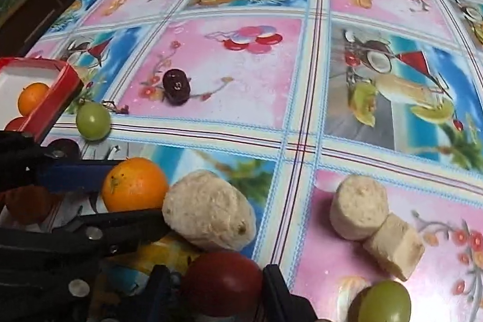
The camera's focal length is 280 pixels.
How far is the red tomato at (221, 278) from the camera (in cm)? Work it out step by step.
Real size ~ 2.7 cm
Edge pixels: (216, 317), (226, 251)
Apparent size = sqrt((226 - 216)**2 + (317 - 251)**2) = 67 px
Distance from the camera = focal length * real size / apparent size = 280 * 2.7 / 67 = 11.3 cm
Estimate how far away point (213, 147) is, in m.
0.161
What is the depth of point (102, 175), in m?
0.146
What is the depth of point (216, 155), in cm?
15.9
